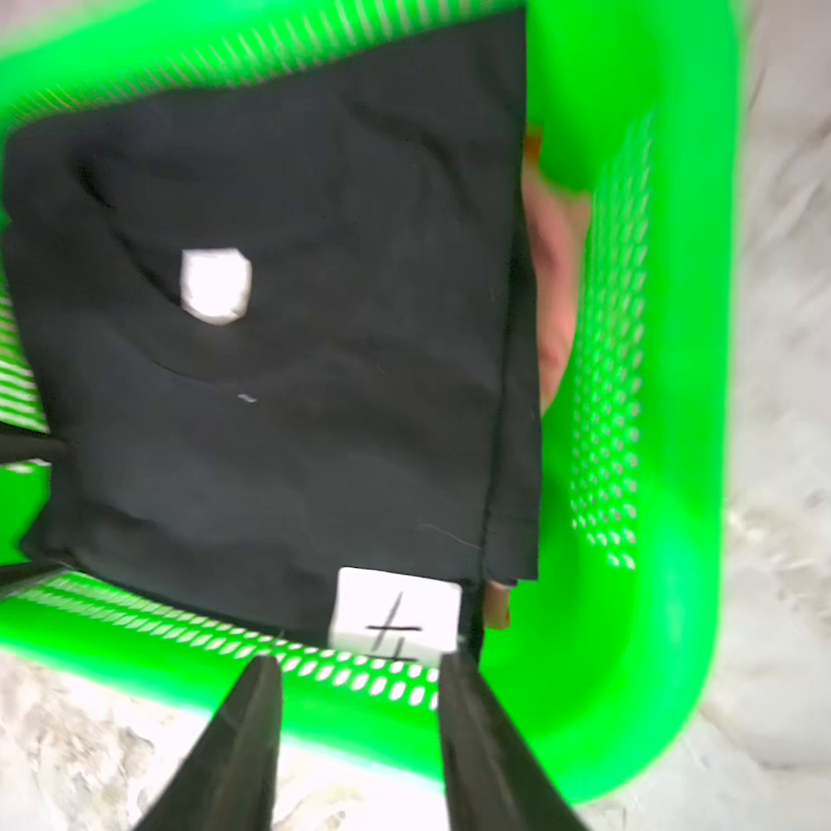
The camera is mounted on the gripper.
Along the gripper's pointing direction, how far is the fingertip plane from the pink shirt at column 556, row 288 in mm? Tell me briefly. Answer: About 123 millimeters, forward only.
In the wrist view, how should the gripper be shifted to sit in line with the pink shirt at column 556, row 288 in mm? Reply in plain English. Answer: 76 millimeters to the right and 47 millimeters up to line up with the pink shirt at column 556, row 288.
